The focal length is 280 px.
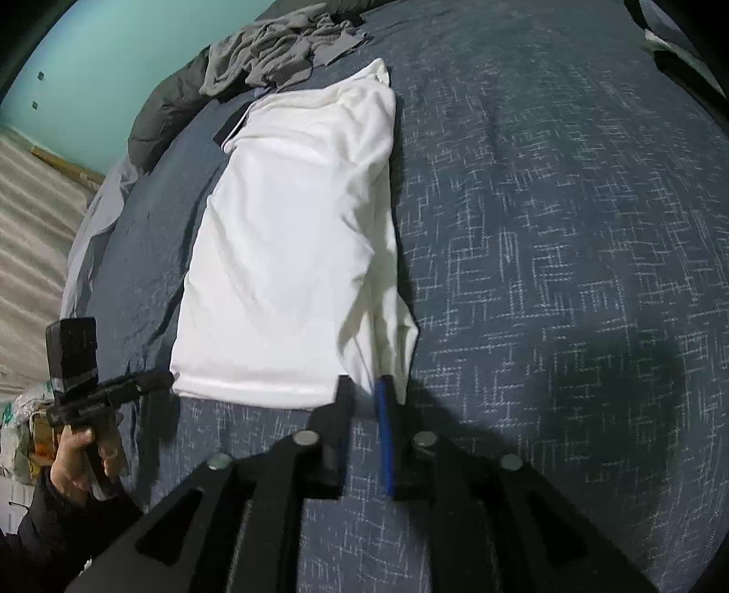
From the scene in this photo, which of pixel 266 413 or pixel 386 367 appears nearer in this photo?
pixel 386 367

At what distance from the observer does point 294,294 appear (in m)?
0.168

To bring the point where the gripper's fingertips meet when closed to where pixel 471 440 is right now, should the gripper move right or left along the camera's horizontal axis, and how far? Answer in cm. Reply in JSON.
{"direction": "right", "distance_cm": 4.7}

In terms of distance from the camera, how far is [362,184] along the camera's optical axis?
167 mm

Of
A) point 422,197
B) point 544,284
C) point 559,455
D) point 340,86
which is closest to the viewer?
point 559,455

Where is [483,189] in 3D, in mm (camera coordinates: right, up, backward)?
(72, 74, -147)

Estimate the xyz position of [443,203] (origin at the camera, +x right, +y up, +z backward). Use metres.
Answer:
(0.048, 0.066, -0.157)

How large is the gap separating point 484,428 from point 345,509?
86 millimetres

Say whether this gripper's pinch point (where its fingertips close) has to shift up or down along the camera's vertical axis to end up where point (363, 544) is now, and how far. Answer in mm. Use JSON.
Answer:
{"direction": "down", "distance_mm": 88}

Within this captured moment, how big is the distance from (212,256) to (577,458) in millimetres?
297

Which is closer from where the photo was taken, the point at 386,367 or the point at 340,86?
the point at 386,367

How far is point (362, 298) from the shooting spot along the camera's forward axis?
0.138 m

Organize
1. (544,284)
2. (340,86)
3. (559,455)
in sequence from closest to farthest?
1. (559,455)
2. (544,284)
3. (340,86)

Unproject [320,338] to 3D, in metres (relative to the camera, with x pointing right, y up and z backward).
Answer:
(-0.024, -0.014, -0.150)

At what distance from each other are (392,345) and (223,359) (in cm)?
13.3

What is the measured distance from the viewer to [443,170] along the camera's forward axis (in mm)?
165

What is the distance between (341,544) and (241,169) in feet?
1.095

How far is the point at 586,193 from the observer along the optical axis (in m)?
0.113

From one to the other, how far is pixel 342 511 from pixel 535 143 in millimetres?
255

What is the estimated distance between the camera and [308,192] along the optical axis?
18.9 centimetres

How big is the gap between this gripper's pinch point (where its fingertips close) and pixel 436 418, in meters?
0.036

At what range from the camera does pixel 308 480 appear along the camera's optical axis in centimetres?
6.7

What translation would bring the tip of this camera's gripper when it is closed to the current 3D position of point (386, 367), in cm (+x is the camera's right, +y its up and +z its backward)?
(0.9, 1.0, -0.5)

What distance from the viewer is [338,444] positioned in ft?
0.265

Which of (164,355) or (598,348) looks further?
(164,355)

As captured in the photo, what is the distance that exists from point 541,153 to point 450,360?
0.476 feet

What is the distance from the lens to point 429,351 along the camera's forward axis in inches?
5.35
